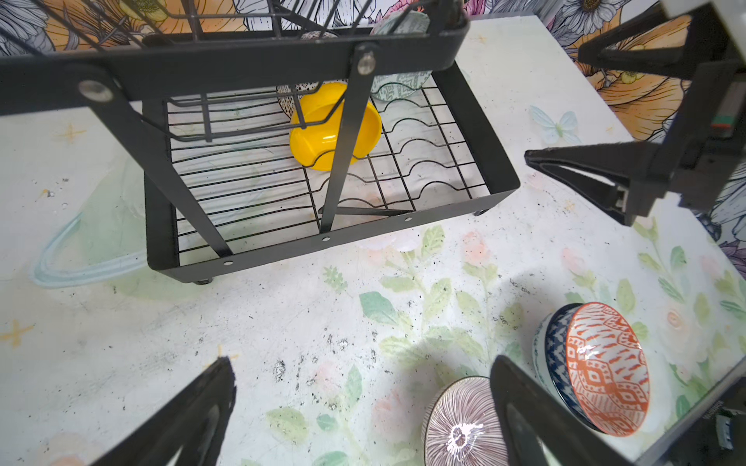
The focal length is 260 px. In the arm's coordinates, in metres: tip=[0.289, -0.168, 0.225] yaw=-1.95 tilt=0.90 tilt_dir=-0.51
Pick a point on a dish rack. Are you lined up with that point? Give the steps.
Dish rack: at (242, 209)
Going straight down, the gripper lands at: (328, 359)
Error right in the image ≈ -0.114 m
Error up in the image ≈ 0.159 m
Image right, in the arm's axes = (cos(yaw), sin(yaw)) = (cos(-1.95), sin(-1.95)) = (-0.370, -0.929)
Image up, in the arm's axes = (-sin(yaw), cos(yaw)) = (0.929, -0.370)
Move = error right * image right + error up * image up = -0.114 * (-0.370, -0.929) + 0.159 * (0.929, -0.370) = (0.190, 0.047) m
Goal = tip + move = (0.289, -0.168) + (0.190, 0.047) = (0.479, -0.121) m
Distance to move = sqrt(0.190^2 + 0.047^2) = 0.196 m
Lined up (within 0.02 m)? 0.196 >= 0.02, so no
